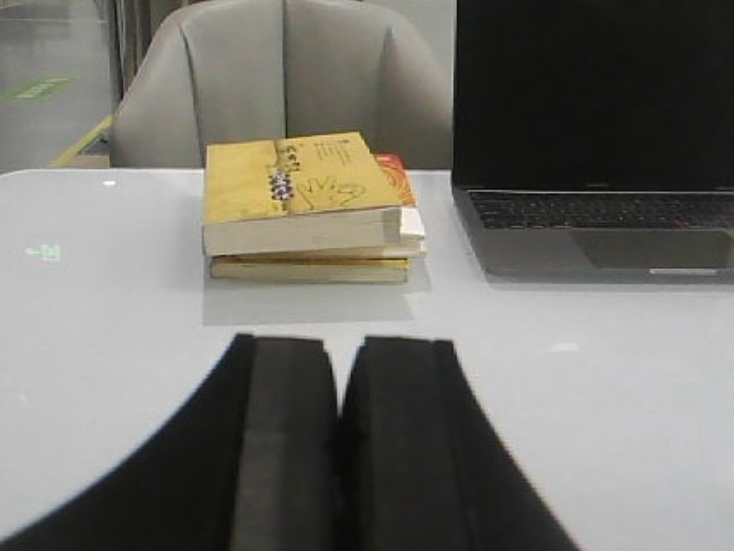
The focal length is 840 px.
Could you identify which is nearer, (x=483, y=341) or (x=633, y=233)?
(x=483, y=341)

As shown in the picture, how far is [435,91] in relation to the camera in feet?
3.651

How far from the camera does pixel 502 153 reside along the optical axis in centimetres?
82.3

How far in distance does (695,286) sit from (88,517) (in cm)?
63.8

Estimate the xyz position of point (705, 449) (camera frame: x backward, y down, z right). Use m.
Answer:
(-0.462, 0.091, 0.179)

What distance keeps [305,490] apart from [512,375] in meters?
0.453

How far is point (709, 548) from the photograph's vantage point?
15.50 inches

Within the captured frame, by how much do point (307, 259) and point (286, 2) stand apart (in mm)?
653

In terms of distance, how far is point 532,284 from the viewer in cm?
64.7

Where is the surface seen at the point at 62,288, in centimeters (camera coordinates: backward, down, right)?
(-62.6, 0.9, -22.8)

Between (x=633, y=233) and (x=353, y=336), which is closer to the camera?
(x=353, y=336)

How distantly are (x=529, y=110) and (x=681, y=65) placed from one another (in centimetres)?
15.2

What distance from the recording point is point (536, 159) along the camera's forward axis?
0.828m

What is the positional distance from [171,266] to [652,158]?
0.482m

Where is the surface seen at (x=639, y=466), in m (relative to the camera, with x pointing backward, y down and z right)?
(-0.447, 0.097, 0.139)

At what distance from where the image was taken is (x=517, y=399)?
500mm

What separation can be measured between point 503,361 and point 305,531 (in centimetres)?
47.2

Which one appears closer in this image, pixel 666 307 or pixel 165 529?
pixel 165 529

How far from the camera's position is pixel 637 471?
443 millimetres

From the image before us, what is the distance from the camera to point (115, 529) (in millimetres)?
74

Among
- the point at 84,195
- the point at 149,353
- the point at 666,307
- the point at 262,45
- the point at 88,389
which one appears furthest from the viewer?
the point at 262,45

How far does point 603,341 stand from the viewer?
0.568 metres

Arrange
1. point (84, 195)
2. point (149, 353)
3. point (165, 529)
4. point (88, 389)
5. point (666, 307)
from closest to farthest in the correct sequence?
point (165, 529) → point (88, 389) → point (149, 353) → point (666, 307) → point (84, 195)
